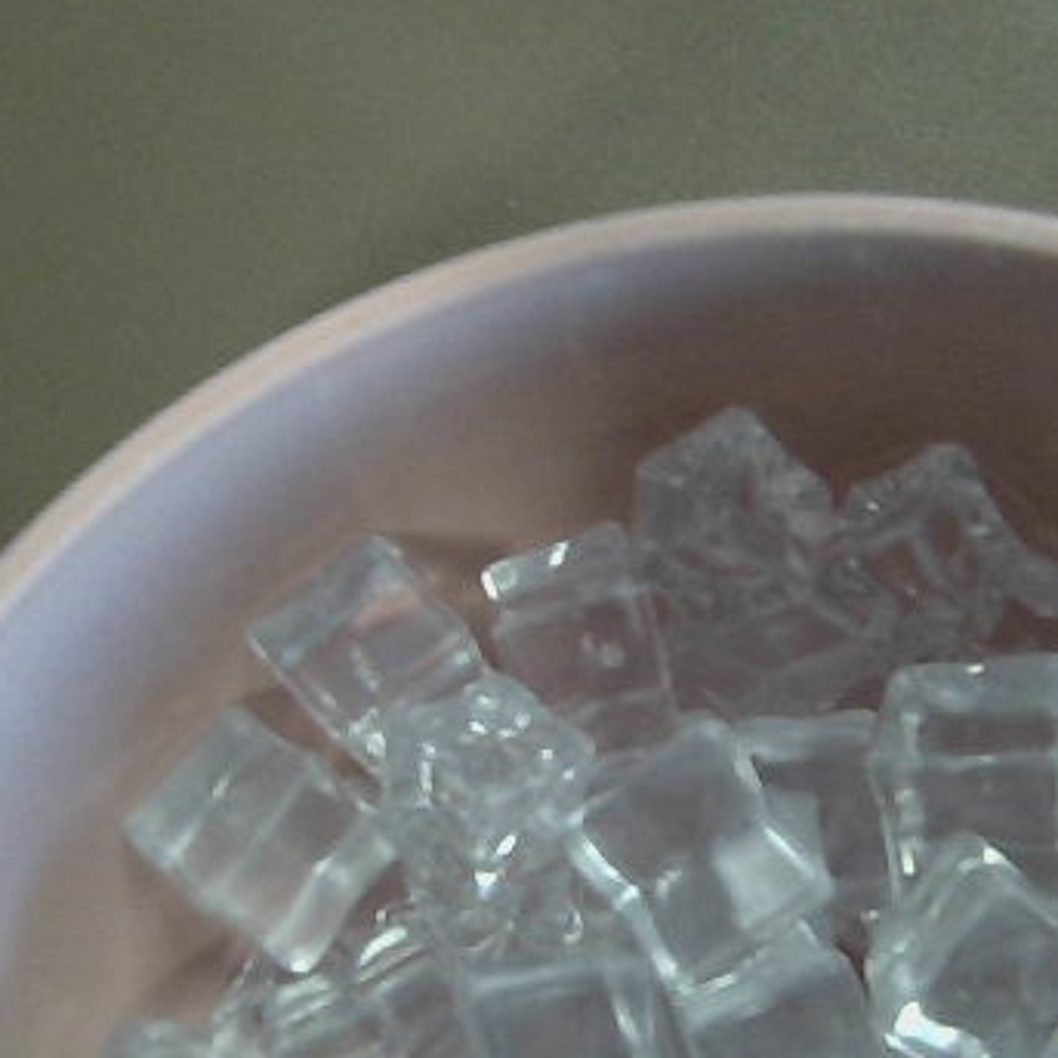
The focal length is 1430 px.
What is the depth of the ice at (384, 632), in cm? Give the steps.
Physical size ≈ 2.0 cm
Edge pixels: (306, 704), (429, 592)
Size in pixels = √((429 - 306)² + (704 - 592)²) = 166 px
Distance = focal length × physical size / size in pixels = 1430 × 2.0 / 166 = 17.2 cm
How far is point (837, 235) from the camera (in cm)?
12.7
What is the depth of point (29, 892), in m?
0.163
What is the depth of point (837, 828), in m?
0.169
